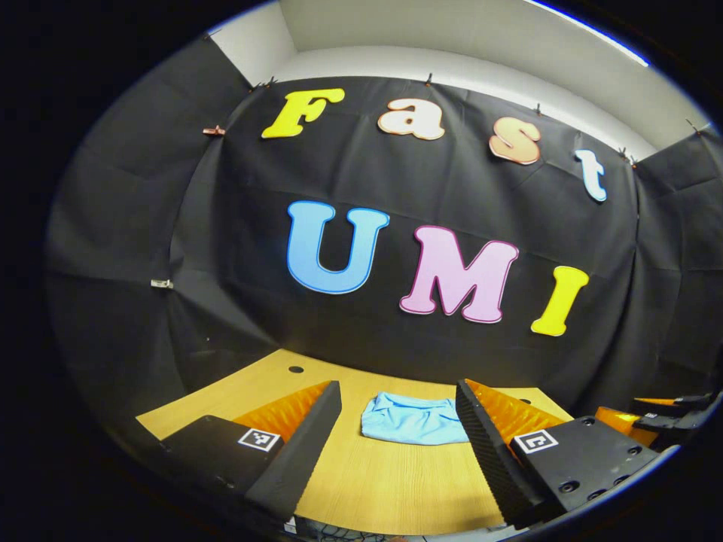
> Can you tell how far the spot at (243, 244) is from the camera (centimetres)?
84.9 cm
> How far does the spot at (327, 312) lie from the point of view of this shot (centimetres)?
83.1 cm
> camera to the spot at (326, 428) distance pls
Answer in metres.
0.106 m
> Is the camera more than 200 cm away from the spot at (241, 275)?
no
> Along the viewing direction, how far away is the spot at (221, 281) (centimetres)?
84.8 cm
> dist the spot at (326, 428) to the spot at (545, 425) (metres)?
0.110 m
